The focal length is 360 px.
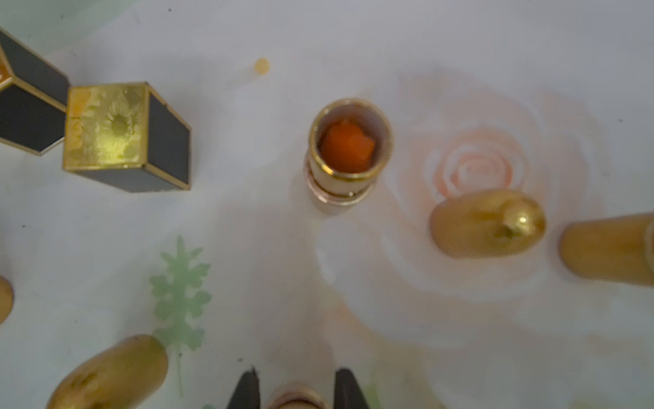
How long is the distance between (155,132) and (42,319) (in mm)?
80

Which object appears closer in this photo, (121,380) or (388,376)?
(121,380)

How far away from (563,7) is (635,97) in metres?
0.04

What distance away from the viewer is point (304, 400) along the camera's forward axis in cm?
9.2

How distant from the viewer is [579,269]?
0.13 metres

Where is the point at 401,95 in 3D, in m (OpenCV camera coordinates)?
(0.027, -0.038, 0.136)

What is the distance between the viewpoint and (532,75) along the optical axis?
139 millimetres

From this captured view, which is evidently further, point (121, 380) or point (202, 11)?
point (202, 11)

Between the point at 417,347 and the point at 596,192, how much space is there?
81mm

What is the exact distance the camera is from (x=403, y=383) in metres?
0.13

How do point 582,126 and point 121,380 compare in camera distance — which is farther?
point 582,126

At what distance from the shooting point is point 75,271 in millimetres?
124

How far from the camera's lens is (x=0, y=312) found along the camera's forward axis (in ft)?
0.39

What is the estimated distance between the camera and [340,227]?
13.0 centimetres

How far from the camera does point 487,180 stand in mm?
134

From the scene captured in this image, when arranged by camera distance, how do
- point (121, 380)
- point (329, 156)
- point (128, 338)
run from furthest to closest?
1. point (128, 338)
2. point (121, 380)
3. point (329, 156)

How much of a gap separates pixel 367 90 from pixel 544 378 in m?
0.11

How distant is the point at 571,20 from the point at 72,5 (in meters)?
0.20

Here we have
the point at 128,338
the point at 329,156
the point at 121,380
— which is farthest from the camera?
the point at 128,338

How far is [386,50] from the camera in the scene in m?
0.14

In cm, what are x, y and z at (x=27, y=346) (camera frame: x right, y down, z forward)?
(-10.6, 4.6, 12.1)

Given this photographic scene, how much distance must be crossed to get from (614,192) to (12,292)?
0.22 metres

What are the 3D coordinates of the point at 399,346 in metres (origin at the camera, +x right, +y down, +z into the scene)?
(0.023, 0.044, 0.127)
